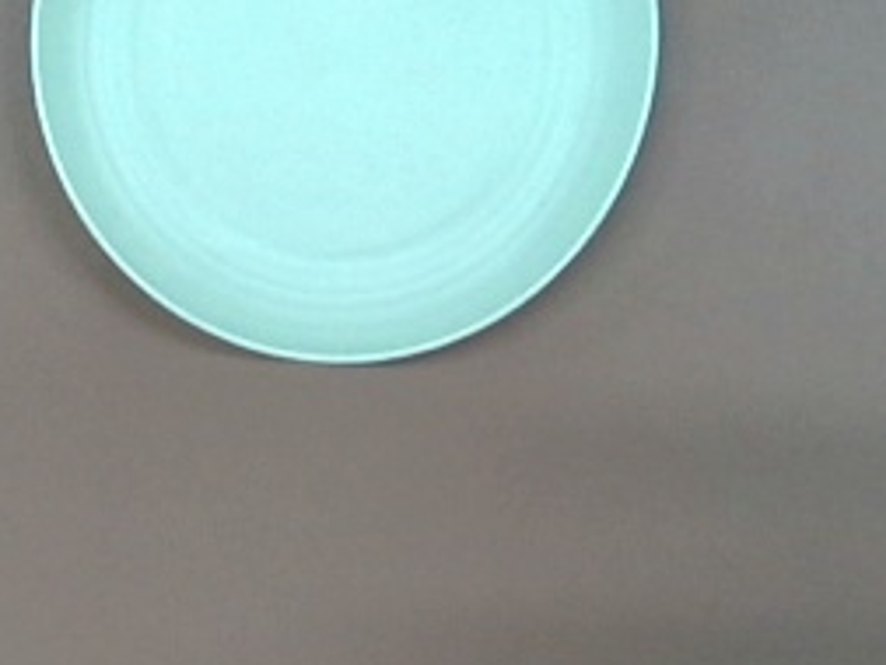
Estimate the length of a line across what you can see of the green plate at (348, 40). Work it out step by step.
Real span ~ 22.5 cm
Opposite edges: (33, 36), (656, 36)
Apparent span = 656 - 33 = 623 px
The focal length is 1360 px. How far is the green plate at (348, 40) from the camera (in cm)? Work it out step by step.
Distance = focal length * real span / apparent span = 1360 * 22.5 / 623 = 49.1 cm
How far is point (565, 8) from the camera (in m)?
0.495
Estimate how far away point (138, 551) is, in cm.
55.6
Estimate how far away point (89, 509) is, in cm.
55.3
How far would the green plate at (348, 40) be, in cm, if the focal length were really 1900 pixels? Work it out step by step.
Distance = focal length * real span / apparent span = 1900 * 22.5 / 623 = 68.6 cm
